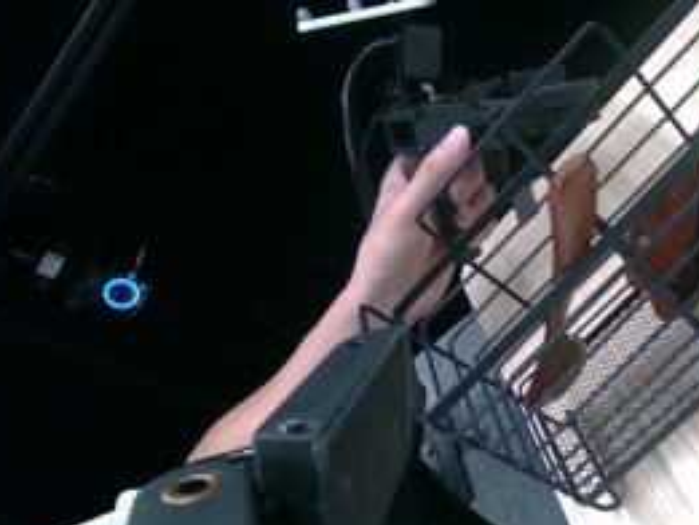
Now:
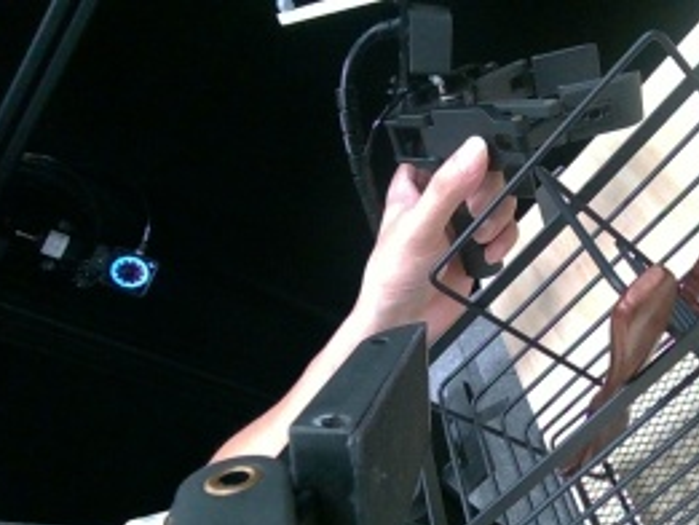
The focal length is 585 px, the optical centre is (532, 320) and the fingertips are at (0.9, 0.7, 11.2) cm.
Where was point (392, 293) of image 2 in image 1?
[383, 265]
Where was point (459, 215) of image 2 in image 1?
[441, 199]
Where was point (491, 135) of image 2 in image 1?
[472, 124]
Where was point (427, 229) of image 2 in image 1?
[415, 206]
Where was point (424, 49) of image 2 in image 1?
[417, 58]
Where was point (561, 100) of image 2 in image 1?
[530, 97]
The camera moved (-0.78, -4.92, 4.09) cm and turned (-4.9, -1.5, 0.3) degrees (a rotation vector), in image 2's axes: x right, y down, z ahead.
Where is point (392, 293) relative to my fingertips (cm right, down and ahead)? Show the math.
Match in image 1: (383, 265)
Lens distortion: small
With the camera's turn undone = (383, 265) rotated by (4.9, 1.5, -0.3) degrees = (397, 215)
Shift in y = 215 − 293 = -78 px
Pixels from centre = 215 − 320 = -105 px
Depth = (focal length × move down − pixels from centre × move ahead) ÷ shift = (585 × (-4.92) − (-105) × 4.09) ÷ (-78) = (-2878.2 − (-429.45)) ÷ (-78) = -2448.75 ÷ (-78) = 31.4 cm
Right of the camera = (x − centre x) × depth ÷ focal length = (392 − 532) × 31.4 ÷ 585 = -7.5 cm
Down from the camera = (y − centre y) × depth ÷ focal length = (293 − 320) × 31.4 ÷ 585 = -1.4 cm
From the fingertips = (right, down, depth) − fingertips = (-7.5, -1.4, 31.4) − (0.9, 0.7, 11.2) = (-8.4, -2.1, 20.2) cm
Would closing now pinch that exact spot? no
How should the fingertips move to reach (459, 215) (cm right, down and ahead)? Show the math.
Match in image 1: (441, 199)
Lens distortion: small
With the camera's turn undone = (441, 199) rotated by (4.9, 1.5, -0.3) degrees = (454, 147)
Shift in y = 147 − 215 = -68 px
Pixels from centre = 147 − 320 = -173 px
Depth = (focal length × move down − pixels from centre × move ahead) ÷ shift = (585 × (-4.92) − (-173) × 4.09) ÷ (-68) = (-2878.2 − (-707.57)) ÷ (-68) = -2170.63 ÷ (-68) = 31.9 cm
Right of the camera = (x − centre x) × depth ÷ focal length = (459 − 532) × 31.9 ÷ 585 = -4.0 cm
Down from the camera = (y − centre y) × depth ÷ focal length = (215 − 320) × 31.9 ÷ 585 = -5.7 cm
From the fingertips = (right, down, depth) − fingertips = (-4.0, -5.7, 31.9) − (0.9, 0.7, 11.2) = (-4.9, -6.4, 20.7) cm
Would closing now pinch that exact spot? no
